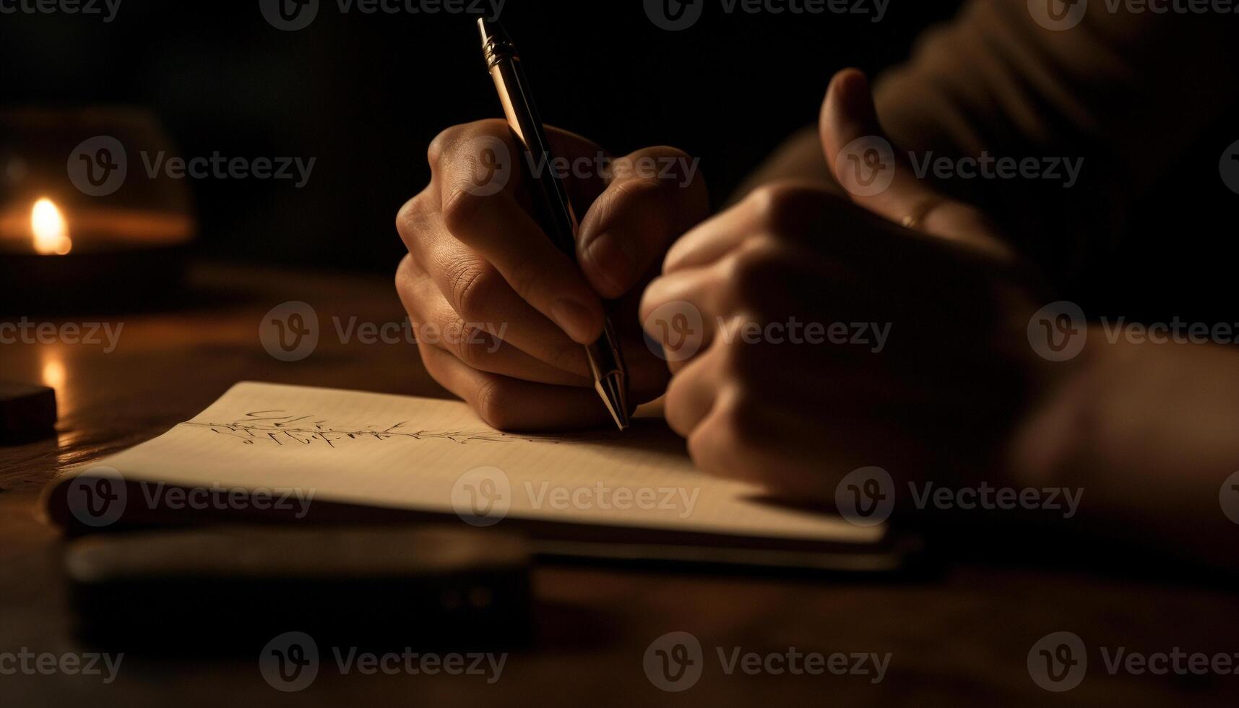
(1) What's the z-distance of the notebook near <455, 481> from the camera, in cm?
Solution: Approximately 36.9 centimeters
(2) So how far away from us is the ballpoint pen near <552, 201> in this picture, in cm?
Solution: Approximately 44.4 centimeters
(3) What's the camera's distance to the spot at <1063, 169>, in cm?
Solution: Approximately 59.4 centimeters
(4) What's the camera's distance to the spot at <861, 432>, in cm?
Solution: Approximately 37.2 centimeters
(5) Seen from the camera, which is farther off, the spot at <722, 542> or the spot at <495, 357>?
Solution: The spot at <495, 357>
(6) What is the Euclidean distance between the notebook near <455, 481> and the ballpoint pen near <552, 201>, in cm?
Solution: Approximately 10.5 centimeters
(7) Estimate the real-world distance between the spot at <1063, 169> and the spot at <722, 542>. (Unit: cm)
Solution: Approximately 30.8 centimeters
